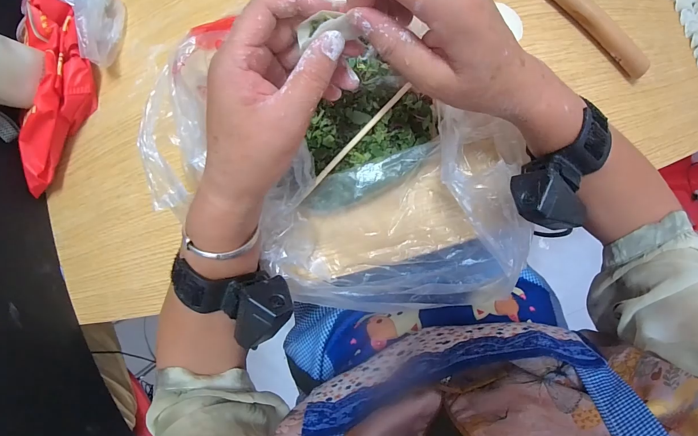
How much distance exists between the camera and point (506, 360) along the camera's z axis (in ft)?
0.676

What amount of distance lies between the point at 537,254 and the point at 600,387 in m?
0.948

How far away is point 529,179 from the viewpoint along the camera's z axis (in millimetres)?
205

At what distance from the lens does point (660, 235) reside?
0.201m

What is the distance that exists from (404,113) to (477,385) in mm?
211

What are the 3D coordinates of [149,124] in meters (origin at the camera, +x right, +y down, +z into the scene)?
(-0.152, -0.067, 0.229)

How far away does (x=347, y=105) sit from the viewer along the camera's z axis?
27.1 centimetres

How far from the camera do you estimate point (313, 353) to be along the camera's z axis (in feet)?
1.369

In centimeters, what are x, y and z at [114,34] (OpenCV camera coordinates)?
(-27.7, -20.3, 29.9)

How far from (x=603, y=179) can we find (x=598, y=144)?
42 millimetres

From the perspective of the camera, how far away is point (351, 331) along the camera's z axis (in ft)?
1.343

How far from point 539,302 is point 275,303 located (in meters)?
0.329

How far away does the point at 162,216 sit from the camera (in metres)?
0.327

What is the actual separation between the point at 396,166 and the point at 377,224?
1.96 inches

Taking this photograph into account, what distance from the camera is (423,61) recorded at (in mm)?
166

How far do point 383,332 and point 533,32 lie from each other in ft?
1.157

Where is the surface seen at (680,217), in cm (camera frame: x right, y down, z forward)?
(27.7, 0.8, 19.6)

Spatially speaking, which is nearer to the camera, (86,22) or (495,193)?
(495,193)

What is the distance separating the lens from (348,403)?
0.240 meters
